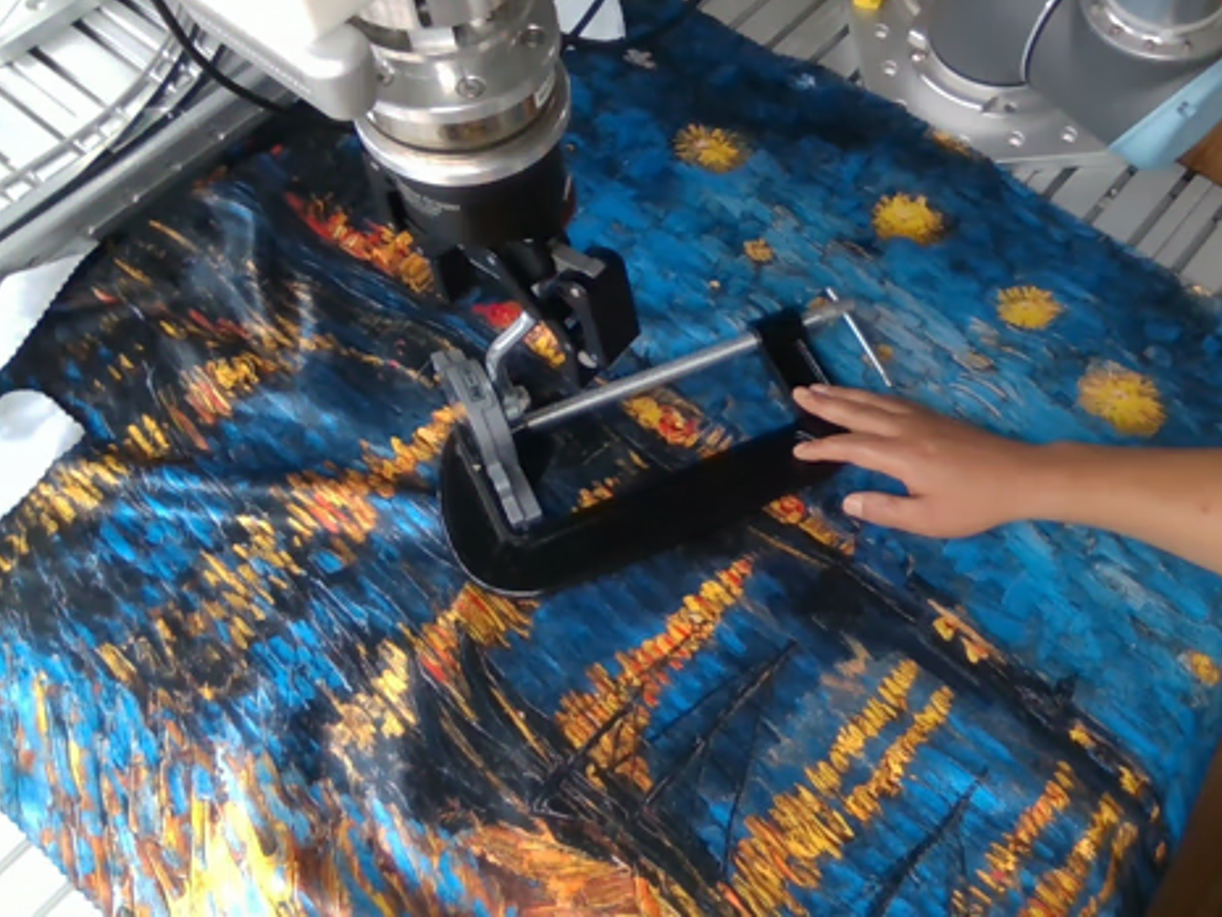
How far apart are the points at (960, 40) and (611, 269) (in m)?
0.54
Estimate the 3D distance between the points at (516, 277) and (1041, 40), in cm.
52.2
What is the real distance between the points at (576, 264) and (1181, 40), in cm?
50.1
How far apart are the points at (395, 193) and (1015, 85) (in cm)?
58.2
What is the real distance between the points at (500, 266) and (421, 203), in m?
0.05
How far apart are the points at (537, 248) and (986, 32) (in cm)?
53.8
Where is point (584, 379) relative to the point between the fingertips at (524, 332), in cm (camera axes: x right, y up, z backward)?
3.5, -2.6, 2.4
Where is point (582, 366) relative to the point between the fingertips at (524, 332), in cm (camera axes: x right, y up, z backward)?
3.5, -2.0, 3.5
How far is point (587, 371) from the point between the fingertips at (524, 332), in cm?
5.5
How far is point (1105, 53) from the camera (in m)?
0.85
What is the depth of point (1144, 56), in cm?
83.0
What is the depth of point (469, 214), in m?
0.51
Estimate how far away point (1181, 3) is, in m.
0.79
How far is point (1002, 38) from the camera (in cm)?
93.0
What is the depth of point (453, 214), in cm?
51.0
